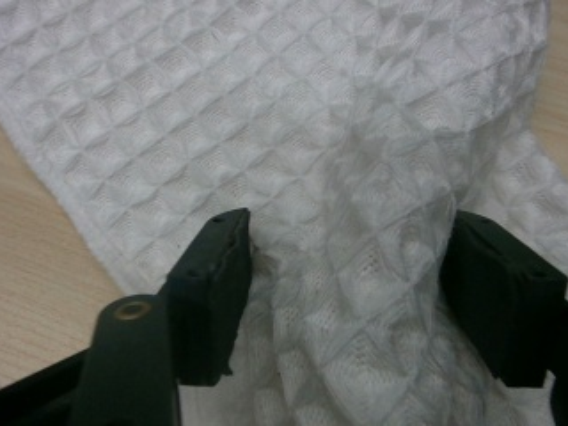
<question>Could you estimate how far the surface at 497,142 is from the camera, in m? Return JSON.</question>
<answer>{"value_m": 0.098}</answer>
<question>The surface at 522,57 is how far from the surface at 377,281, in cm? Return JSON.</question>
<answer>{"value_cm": 7.2}</answer>
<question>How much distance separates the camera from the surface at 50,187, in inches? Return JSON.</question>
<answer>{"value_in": 4.8}</answer>
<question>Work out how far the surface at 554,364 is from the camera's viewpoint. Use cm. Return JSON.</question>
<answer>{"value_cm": 6.2}</answer>
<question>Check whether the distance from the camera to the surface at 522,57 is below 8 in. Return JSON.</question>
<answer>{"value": true}</answer>
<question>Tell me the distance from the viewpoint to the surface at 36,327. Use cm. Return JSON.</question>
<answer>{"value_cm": 11.4}</answer>
